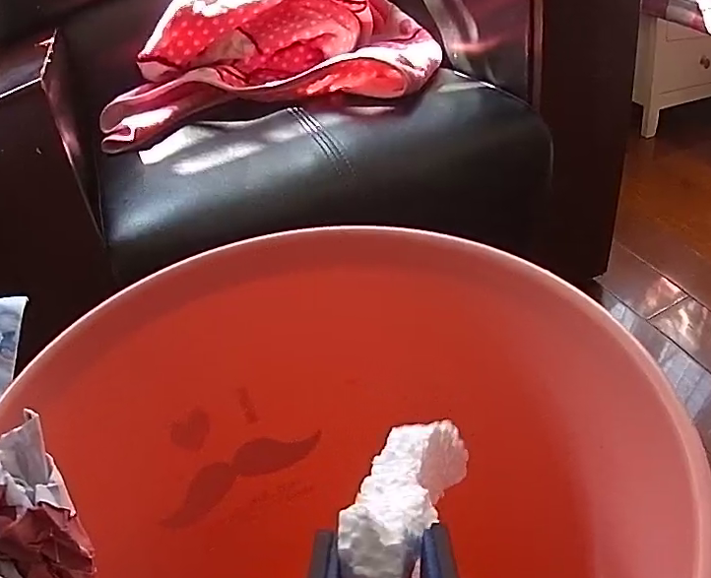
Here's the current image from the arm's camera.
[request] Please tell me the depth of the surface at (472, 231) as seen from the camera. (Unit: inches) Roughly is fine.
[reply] 29 in
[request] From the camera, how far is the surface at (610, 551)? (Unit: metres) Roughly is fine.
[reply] 0.17 m
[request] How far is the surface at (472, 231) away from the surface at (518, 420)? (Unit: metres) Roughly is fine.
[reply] 0.55 m
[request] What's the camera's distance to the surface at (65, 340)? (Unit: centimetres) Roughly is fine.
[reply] 20 cm
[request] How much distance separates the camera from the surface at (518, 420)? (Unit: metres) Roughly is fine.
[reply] 0.22 m
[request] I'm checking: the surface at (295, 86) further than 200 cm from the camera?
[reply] No
